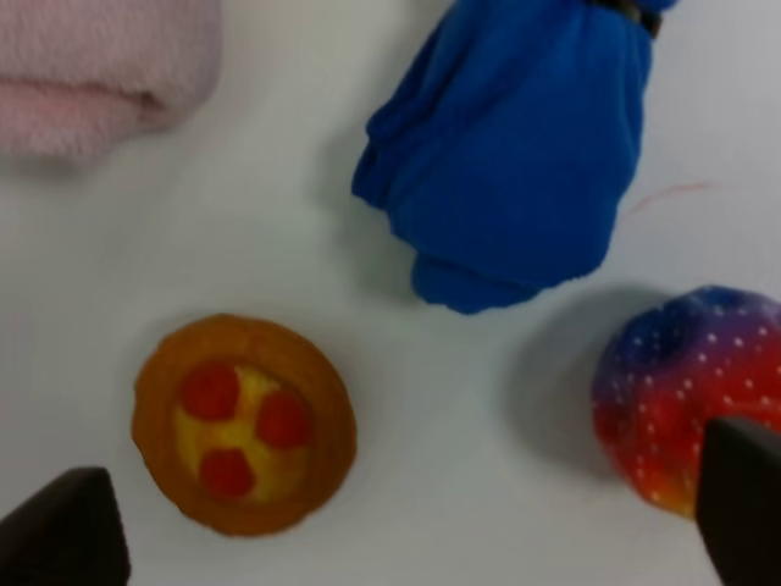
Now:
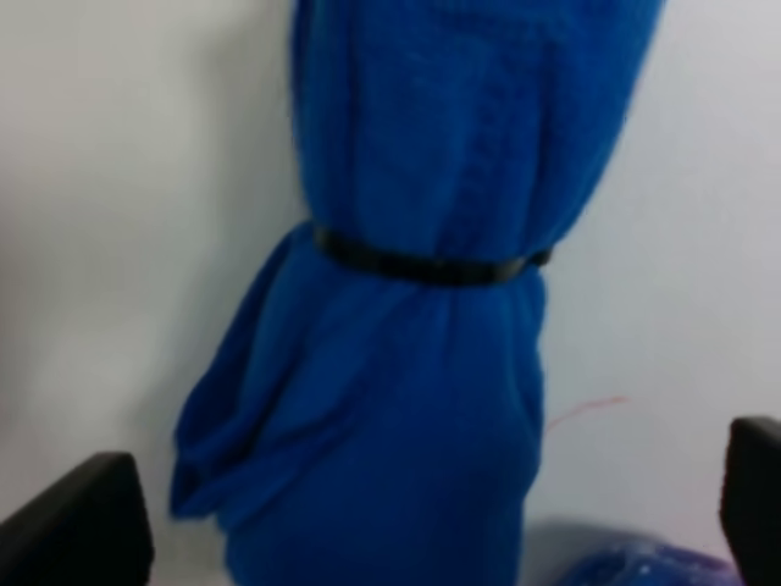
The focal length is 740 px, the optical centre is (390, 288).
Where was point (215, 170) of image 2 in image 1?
out of view
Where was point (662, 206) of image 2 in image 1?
[763, 32]
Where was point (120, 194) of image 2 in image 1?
out of view
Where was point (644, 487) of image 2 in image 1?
[720, 264]
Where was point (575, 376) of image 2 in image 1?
[676, 164]
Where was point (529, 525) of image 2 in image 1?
[621, 284]
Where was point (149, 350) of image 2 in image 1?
[358, 103]
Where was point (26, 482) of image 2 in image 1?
[254, 193]
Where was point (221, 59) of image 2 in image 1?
out of view
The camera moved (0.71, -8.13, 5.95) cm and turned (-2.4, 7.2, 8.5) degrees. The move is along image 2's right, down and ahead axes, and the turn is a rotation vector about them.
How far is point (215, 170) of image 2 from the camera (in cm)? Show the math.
Match in image 1: out of view, so can't triangulate
Depth by eye ≈ 16.8 cm
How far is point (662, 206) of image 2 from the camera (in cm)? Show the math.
Match in image 1: (763, 32)
Lens distortion: small
Corrected for the turn = (763, 32) rotated by (2.4, -7.2, -8.5) degrees = (616, -34)
Shift in y = -34 − 206 = -240 px
Pixels from centre = -34 − 288 = -322 px
Depth = (focal length × move down − pixels from centre × move ahead) / shift = (740 × (-8.13) − (-322) × 5.95) / (-240) = (-6016.2 − (-1915.9)) / (-240) = -4100.3 / (-240) = 17.1 cm
